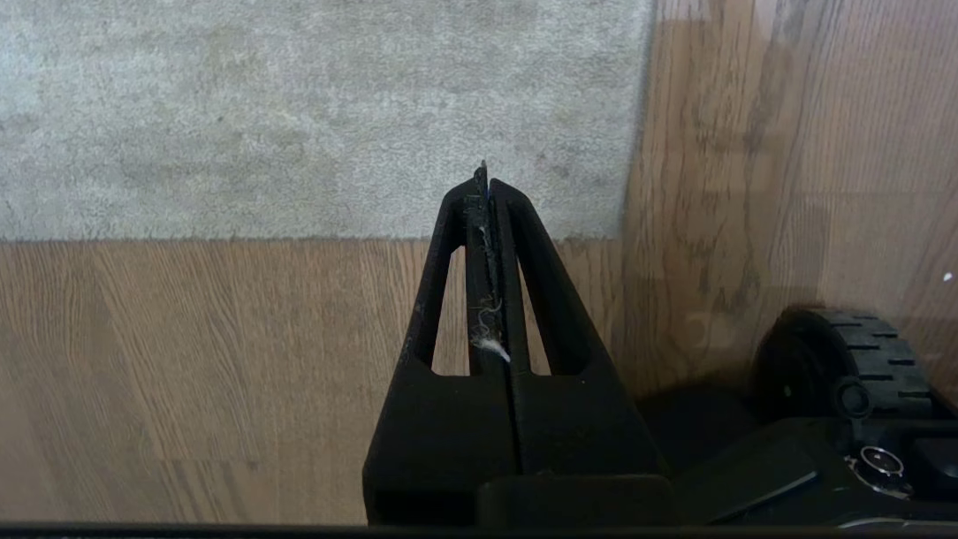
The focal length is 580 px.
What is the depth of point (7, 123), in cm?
48.2
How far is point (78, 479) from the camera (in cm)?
67.5
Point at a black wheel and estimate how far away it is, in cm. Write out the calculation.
Position in the image: (829, 345)
Edges: (755, 364), (916, 363)
Size in the image = sqrt((916 - 755)^2 + (364 - 363)^2) = 161 px
Real size ≈ 12.9 cm
Depth = focal length * real size / size in the image = 580 * 12.9 / 161 = 46.5 cm
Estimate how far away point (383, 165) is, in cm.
48.3
